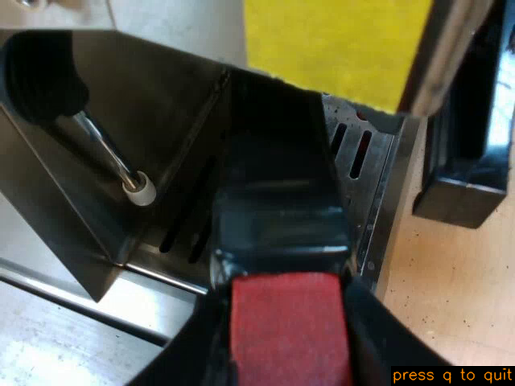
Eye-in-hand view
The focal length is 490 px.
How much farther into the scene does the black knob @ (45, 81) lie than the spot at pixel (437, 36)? The black knob @ (45, 81) is farther from the camera than the spot at pixel (437, 36) by 76 mm.
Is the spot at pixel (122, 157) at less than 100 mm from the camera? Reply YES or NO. NO.
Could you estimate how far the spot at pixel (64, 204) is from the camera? As far as I can tell, the spot at pixel (64, 204) is 196 mm from the camera.
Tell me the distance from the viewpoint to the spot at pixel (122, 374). The camera is separated from the spot at pixel (122, 374) by 220 mm.
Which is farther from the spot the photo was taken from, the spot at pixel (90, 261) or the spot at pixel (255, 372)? Out of the spot at pixel (90, 261) and the spot at pixel (255, 372), the one further from the camera is the spot at pixel (90, 261).
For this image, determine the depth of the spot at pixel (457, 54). From the viewpoint of this photo, the spot at pixel (457, 54) is 68 mm away.
